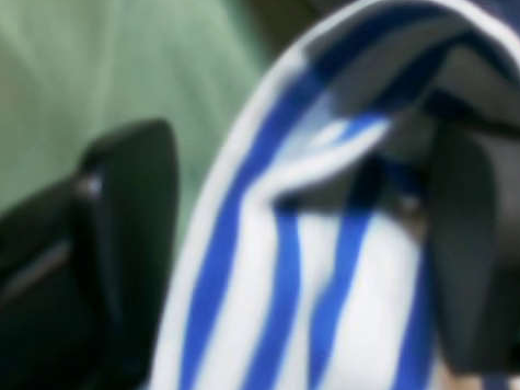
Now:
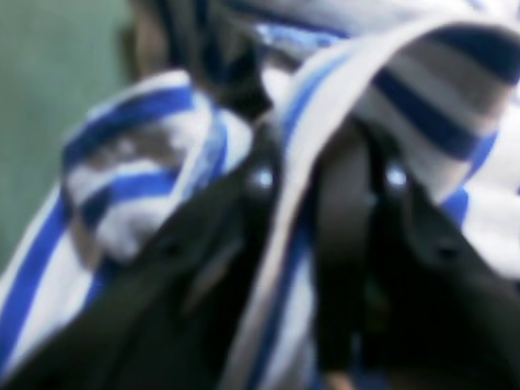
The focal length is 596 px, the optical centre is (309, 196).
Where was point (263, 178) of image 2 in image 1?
moved
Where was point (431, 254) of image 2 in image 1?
on the gripper
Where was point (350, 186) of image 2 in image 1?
moved
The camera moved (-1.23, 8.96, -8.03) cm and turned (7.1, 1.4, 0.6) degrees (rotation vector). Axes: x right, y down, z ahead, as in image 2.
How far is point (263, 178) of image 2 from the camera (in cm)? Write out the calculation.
Same point in image 1: it moved, so can't triangulate
Estimated depth ≈ 10.2 cm
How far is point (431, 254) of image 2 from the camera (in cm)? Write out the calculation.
Same point in image 1: it moves with the camera, so can't triangulate
Estimated depth ≈ 8.5 cm
